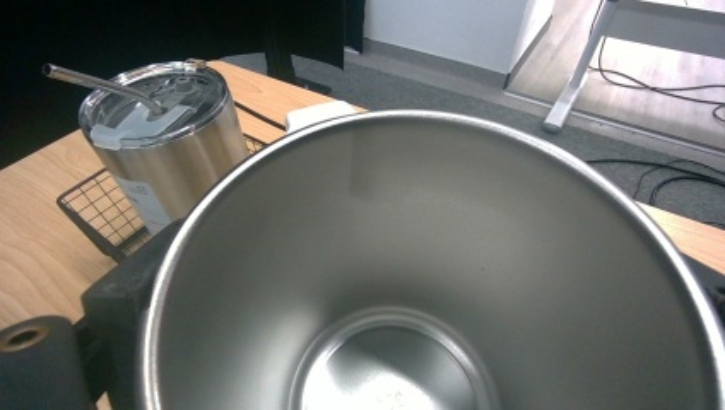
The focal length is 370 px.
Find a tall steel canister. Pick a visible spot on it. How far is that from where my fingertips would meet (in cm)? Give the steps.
Where the fingertips would meet: pixel (391, 226), depth ≈ 11.2 cm
Tall steel canister: pixel (166, 152), depth ≈ 20.8 cm
Forward = object depth - fingertip depth = 20.8 - 11.2 = 9.6 cm
Right of the fingertips ≈ -11.9 cm
Down from the fingertips ≈ -3.6 cm
Straight-line distance = sqrt(forward^2 + right^2 + down^2) = sqrt(9.6^2 + (-11.9)^2 + (-3.6)^2) = 15.7 cm
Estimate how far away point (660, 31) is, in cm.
143.7
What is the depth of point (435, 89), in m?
1.781
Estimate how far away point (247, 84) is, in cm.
56.0
